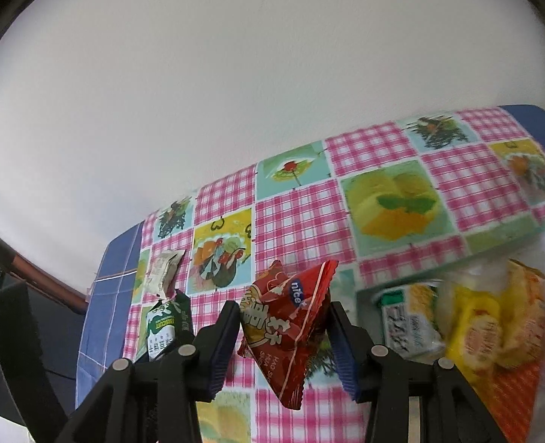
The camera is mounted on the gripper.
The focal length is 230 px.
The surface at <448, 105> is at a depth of 276 mm.
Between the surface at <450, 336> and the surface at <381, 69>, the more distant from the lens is the surface at <381, 69>.
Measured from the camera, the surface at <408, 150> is 275 mm away.
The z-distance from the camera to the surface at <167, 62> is 273 mm.
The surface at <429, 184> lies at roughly 234 mm from the camera.
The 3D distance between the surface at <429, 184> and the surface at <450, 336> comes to 181 mm.
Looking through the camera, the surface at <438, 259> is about 191 mm away.
